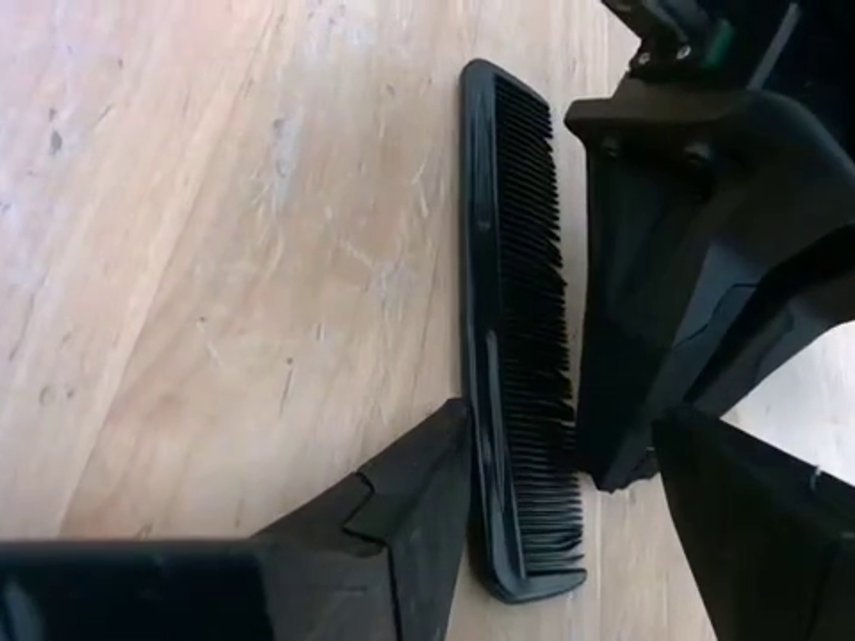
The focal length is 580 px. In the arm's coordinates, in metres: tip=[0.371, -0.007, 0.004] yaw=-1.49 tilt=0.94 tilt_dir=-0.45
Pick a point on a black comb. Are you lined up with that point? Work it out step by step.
Black comb: at (508, 321)
Where the gripper would land, going straight down: (538, 431)
Gap right in the picture: about -0.007 m
Gap up in the picture: about 0.021 m
Picture right, in the arm's axes = (cos(yaw), sin(yaw)) = (cos(-1.49), sin(-1.49)) = (0.081, -0.997)
Picture up, in the arm's axes = (-sin(yaw), cos(yaw)) = (0.997, 0.081)
Move = gap right * picture right + gap up * picture up = -0.007 * (0.081, -0.997) + 0.021 * (0.997, 0.081) = (0.020, 0.009) m
Target = tip + move = (0.371, -0.007) + (0.020, 0.009) = (0.391, 0.002) m
Length of the move = sqrt(0.020^2 + 0.009^2) = 0.022 m
Lined up (within 0.02 m)? 0.022 >= 0.02, so no
